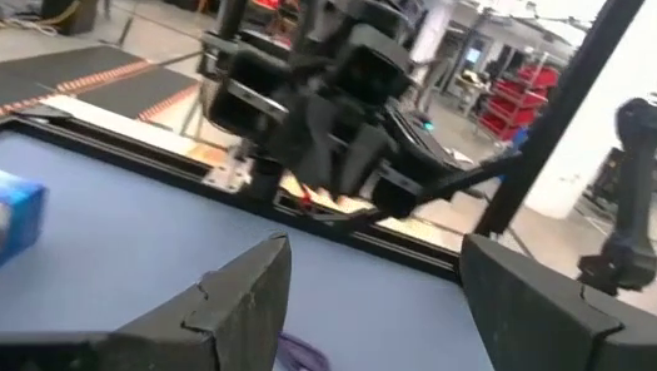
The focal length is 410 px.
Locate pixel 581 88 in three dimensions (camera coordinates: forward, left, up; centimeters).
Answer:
(53.5, -34.5, 13.2)

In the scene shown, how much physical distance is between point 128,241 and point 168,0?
17.414 ft

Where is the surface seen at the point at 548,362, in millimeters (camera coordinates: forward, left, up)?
(69, -38, -31)

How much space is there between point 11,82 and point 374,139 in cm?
301.2

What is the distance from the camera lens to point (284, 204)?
664 millimetres

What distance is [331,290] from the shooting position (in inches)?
21.31

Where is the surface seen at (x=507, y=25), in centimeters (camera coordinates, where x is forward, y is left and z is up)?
(441.1, -200.1, 178.3)

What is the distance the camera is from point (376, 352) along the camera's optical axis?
0.471 m

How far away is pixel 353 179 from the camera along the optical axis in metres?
0.302

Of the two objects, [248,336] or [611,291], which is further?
[611,291]

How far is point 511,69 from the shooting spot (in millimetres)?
4527

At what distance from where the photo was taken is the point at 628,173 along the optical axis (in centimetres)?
64.5

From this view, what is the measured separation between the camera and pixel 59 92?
2.628 m

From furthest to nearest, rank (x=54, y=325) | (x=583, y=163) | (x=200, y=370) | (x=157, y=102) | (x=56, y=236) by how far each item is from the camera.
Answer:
1. (x=583, y=163)
2. (x=157, y=102)
3. (x=56, y=236)
4. (x=54, y=325)
5. (x=200, y=370)

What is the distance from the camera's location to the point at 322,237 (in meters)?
0.651

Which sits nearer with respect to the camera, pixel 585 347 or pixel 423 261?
pixel 585 347

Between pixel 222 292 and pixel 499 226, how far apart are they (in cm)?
63.0

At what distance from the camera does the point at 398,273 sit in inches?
25.17

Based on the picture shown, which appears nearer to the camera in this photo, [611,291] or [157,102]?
[611,291]

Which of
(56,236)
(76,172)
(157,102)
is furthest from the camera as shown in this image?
(157,102)

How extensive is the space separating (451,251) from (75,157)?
614 mm

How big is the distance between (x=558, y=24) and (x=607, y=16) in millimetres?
4637

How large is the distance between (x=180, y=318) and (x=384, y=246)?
0.618 meters
